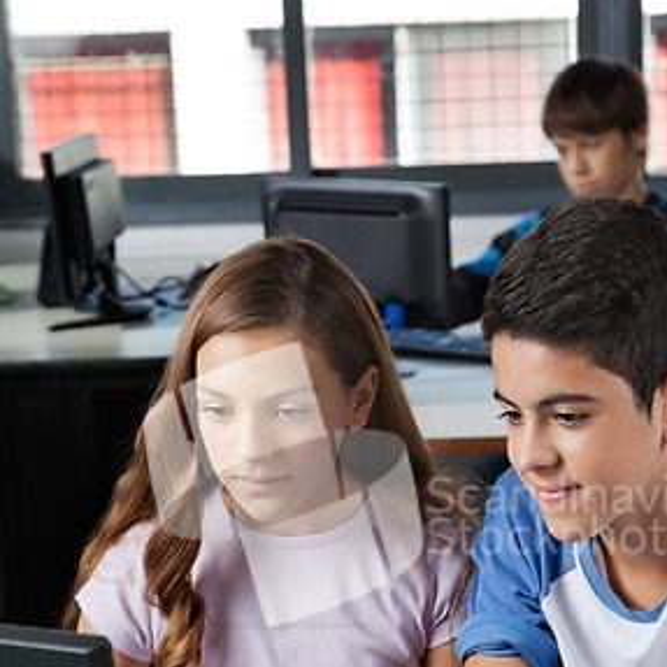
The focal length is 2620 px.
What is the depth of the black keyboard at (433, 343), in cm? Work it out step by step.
Edge pixels: (391, 342), (487, 348)
Physical size ≈ 11.4 cm
Size in the image = √((487 - 391)² + (348 - 342)²) = 96 px
Distance from the camera = focal length × physical size / size in the image = 2620 × 11.4 / 96 = 311.1 cm
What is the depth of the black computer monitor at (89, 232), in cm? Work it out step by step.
Edge pixels: (83, 134), (104, 324)
Physical size ≈ 25.4 cm
Size in the image = √((104 - 83)² + (324 - 134)²) = 191 px
Distance from the camera = focal length × physical size / size in the image = 2620 × 25.4 / 191 = 348.4 cm
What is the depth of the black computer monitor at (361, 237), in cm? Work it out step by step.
Edge pixels: (264, 235), (449, 235)
Physical size ≈ 20.7 cm
Size in the image = 449 - 264 = 185 px
Distance from the camera = focal length × physical size / size in the image = 2620 × 20.7 / 185 = 293.2 cm
